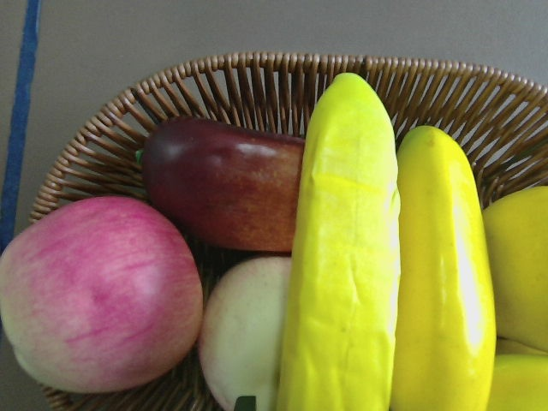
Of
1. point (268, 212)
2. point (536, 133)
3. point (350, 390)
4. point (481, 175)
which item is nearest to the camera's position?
point (350, 390)

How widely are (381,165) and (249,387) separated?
0.310 ft

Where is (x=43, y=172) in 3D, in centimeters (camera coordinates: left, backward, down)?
(13.5, -23.1, -1.9)

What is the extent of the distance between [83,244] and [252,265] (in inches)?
2.63

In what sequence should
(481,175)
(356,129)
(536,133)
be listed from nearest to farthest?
(356,129)
(536,133)
(481,175)

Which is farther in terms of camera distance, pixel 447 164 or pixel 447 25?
pixel 447 25

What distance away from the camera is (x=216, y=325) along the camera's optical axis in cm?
16.0

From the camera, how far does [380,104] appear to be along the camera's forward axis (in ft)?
0.519

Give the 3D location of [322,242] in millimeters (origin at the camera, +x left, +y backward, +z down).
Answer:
(-16, -130, 13)

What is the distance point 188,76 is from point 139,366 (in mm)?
127

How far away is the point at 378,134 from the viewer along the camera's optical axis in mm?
143

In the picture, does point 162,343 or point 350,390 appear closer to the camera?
point 350,390

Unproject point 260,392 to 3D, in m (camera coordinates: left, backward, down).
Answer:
(0.005, -0.147, 0.070)

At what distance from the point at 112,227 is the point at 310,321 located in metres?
0.083

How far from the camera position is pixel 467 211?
0.155 meters

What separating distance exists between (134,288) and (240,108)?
106 mm

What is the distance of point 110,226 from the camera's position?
152mm

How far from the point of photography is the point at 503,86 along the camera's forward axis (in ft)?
0.604

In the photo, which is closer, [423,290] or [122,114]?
[423,290]

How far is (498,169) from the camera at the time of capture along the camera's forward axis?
217mm

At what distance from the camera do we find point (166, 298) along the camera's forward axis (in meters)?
0.152

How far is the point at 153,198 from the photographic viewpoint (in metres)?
0.182

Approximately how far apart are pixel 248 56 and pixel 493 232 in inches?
5.36
